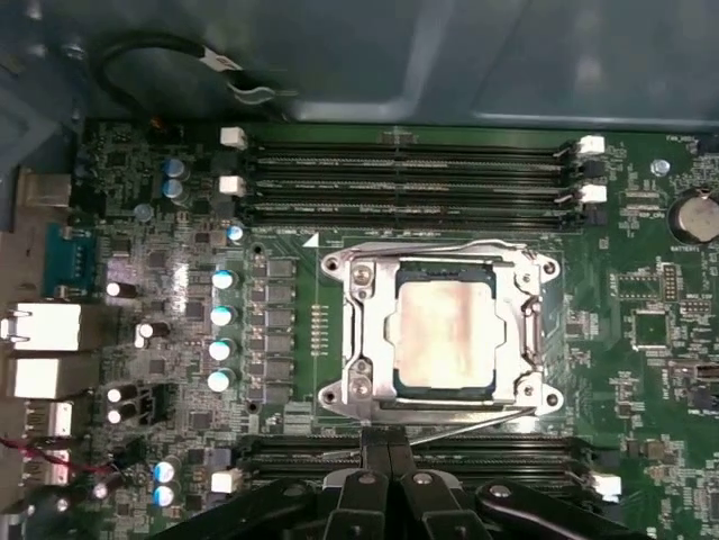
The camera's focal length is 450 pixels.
the cpu cover at (362, 339) distance to camera	7 in
farther from lens, the spot at (673, 145) or the spot at (46, 443)	the spot at (673, 145)
estimated depth of the spot at (631, 55)	6 in
farther of the spot at (69, 38) and the spot at (471, 95)	the spot at (471, 95)
